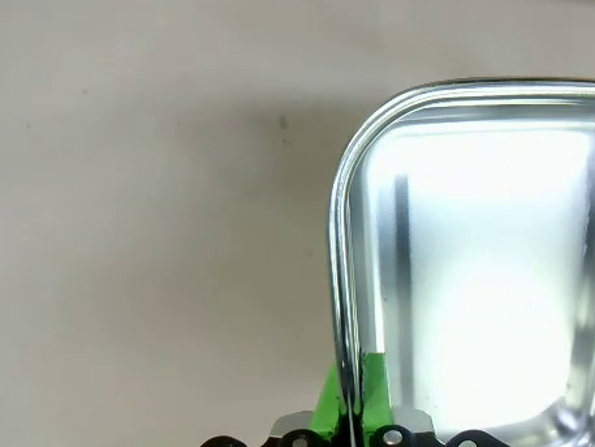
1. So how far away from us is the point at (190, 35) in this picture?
0.306 m
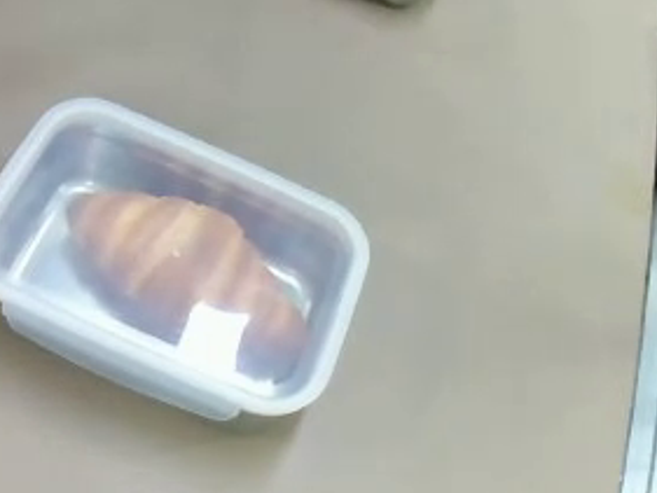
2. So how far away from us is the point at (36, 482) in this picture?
0.389 m
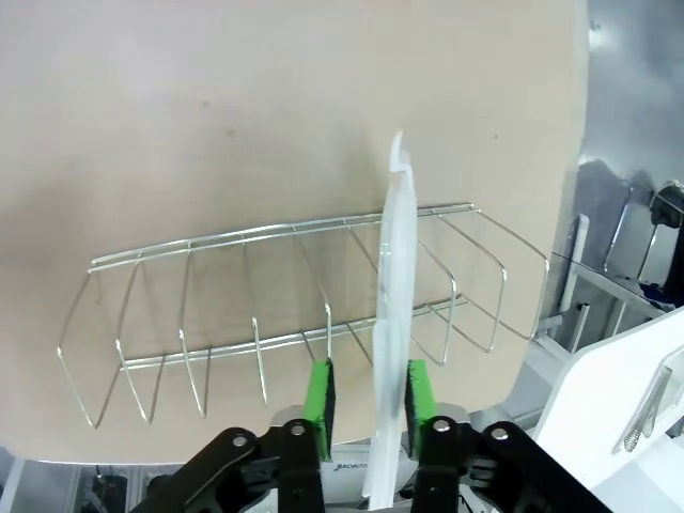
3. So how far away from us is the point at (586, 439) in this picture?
0.597 m
